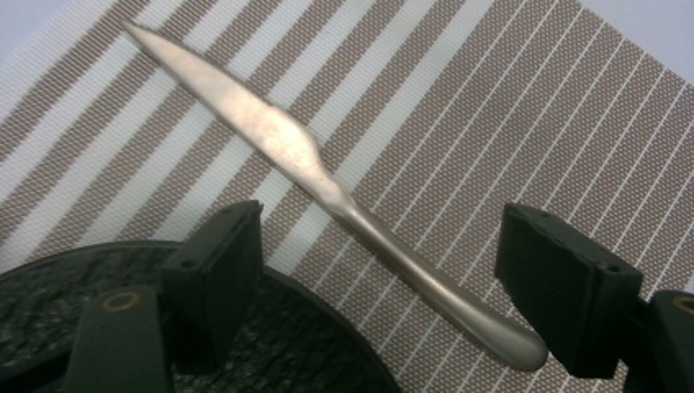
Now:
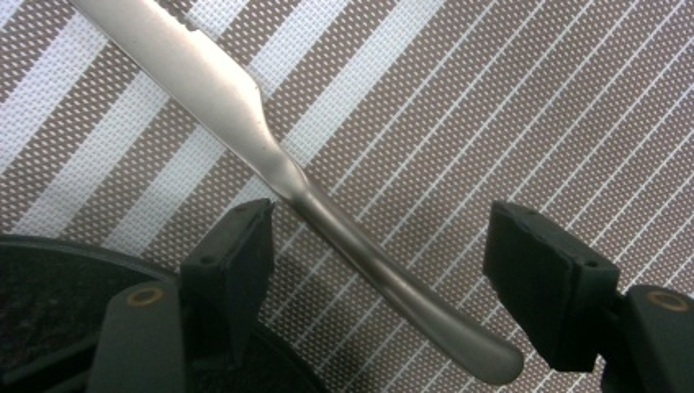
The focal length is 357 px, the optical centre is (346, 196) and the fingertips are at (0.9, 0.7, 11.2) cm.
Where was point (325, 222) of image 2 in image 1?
[368, 234]
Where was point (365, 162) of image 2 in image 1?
[394, 188]
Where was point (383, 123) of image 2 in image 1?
[405, 159]
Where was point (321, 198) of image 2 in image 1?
[364, 215]
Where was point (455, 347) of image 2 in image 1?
[485, 338]
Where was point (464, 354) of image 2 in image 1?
[493, 343]
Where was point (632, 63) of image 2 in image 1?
[610, 111]
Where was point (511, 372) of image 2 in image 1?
[537, 357]
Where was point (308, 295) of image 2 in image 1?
[358, 296]
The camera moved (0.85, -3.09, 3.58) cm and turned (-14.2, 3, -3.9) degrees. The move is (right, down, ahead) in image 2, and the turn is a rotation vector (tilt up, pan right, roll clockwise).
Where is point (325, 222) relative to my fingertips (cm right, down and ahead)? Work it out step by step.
Match in image 1: (368, 234)
Lens distortion: small
Corrected for the turn = (368, 234) rotated by (14.2, -3, 3.9) degrees = (350, 146)
Parallax in y = 146 − 222 = -76 px
Pixels from centre = 146 − 196 = -50 px
Depth = (focal length × move down − pixels from centre × move ahead) ÷ parallax = (357 × (-3.09) − (-50) × 3.58) ÷ (-76) = (-1103.13 − (-179)) ÷ (-76) = -924.13 ÷ (-76) = 12.2 cm
Right of the camera = (x − centre x) × depth ÷ focal length = (325 − 346) × 12.2 ÷ 357 = -0.7 cm
Down from the camera = (y − centre y) × depth ÷ focal length = (222 − 196) × 12.2 ÷ 357 = 0.9 cm
From the fingertips = (right, down, depth) − fingertips = (-0.7, 0.9, 12.2) − (0.9, 0.7, 11.2) = (-1.6, 0.2, 1.0) cm
Between the fingers? maybe
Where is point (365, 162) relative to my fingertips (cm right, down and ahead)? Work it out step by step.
Match in image 1: (394, 188)
Lens distortion: small
Corrected for the turn = (394, 188) rotated by (14.2, -3, 3.9) degrees = (380, 100)
Parallax in y = 100 − 162 = -62 px
Pixels from centre = 100 − 196 = -96 px
Depth = (focal length × move down − pixels from centre × move ahead) ÷ parallax = (357 × (-3.09) − (-96) × 3.58) ÷ (-62) = (-1103.13 − (-343.68)) ÷ (-62) = -759.45 ÷ (-62) = 12.2 cm
Right of the camera = (x − centre x) × depth ÷ focal length = (365 − 346) × 12.2 ÷ 357 = 0.6 cm
Down from the camera = (y − centre y) × depth ÷ focal length = (162 − 196) × 12.2 ÷ 357 = -1.2 cm
From the fingertips = (right, down, depth) − fingertips = (0.6, -1.2, 12.2) − (0.9, 0.7, 11.2) = (-0.3, -1.9, 1.0) cm
Between the fingers? maybe
